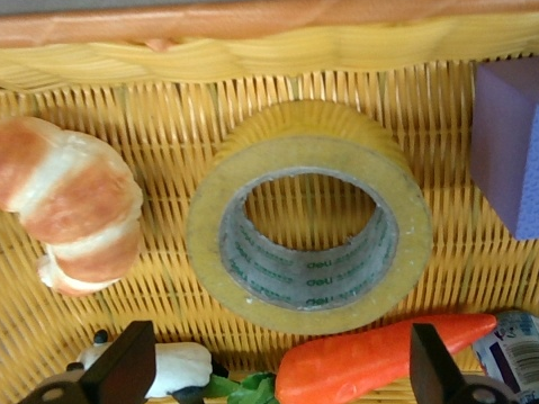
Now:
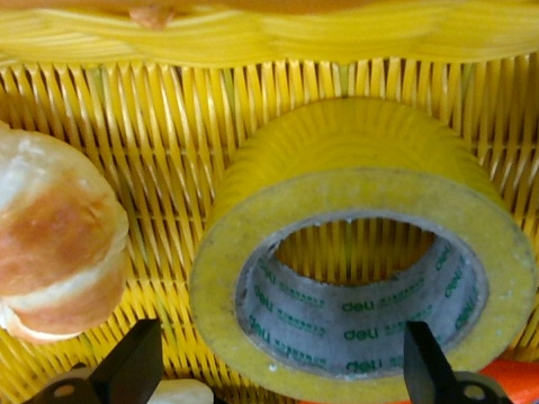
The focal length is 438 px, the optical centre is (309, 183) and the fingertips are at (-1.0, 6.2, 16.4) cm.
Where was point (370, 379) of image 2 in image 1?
[324, 310]
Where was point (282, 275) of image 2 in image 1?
[260, 241]
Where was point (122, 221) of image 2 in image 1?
[138, 194]
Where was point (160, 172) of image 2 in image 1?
[165, 162]
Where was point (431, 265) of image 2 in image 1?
[372, 227]
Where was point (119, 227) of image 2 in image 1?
[136, 198]
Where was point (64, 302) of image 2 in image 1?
[97, 252]
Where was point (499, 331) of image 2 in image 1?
[412, 262]
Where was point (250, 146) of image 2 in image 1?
[229, 139]
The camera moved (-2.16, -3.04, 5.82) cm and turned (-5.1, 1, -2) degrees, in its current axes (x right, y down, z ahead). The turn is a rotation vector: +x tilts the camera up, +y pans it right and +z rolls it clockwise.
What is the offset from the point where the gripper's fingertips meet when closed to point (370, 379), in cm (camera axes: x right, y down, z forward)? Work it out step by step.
In image 1: (324, 310)
Lens distortion: small
With the camera's turn undone = (324, 310) rotated by (5.1, -1, 2) degrees = (312, 269)
Shift in y = 269 - 379 = -110 px
Pixels from centre = 269 - 183 = 86 px
Depth = (focal length * move down - pixels from centre * move ahead) / shift = (438 * (-3.04) - 86 * 5.82) / (-110) = (-1331.52 - 500.52) / (-110) = -1832.04 / (-110) = 16.7 cm
Right of the camera = (x - centre x) * depth / focal length = (370 - 309) * 16.7 / 438 = 2.3 cm
Down from the camera = (y - centre y) * depth / focal length = (379 - 183) * 16.7 / 438 = 7.5 cm
Offset = (right, down, depth) - fingertips = (2.3, 7.5, 16.7) - (-1.0, 6.2, 16.4) = (3.3, 1.3, 0.3) cm
If I closed now, would that point be between the fingertips? maybe
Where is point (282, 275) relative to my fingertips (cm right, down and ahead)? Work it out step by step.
In image 1: (260, 241)
Lens distortion: small
With the camera's turn undone = (260, 241) rotated by (5.1, -1, 2) degrees = (251, 200)
Shift in y = 200 - 275 = -75 px
Pixels from centre = 200 - 183 = 17 px
Depth = (focal length * move down - pixels from centre * move ahead) / shift = (438 * (-3.04) - 17 * 5.82) / (-75) = (-1331.52 - 98.94) / (-75) = -1430.46 / (-75) = 19.1 cm
Right of the camera = (x - centre x) * depth / focal length = (282 - 309) * 19.1 / 438 = -1.2 cm
Down from the camera = (y - centre y) * depth / focal length = (275 - 183) * 19.1 / 438 = 4.0 cm
Offset = (right, down, depth) - fingertips = (-1.2, 4.0, 19.1) - (-1.0, 6.2, 16.4) = (-0.2, -2.2, 2.7) cm
If I closed now, would that point be between the fingertips? no
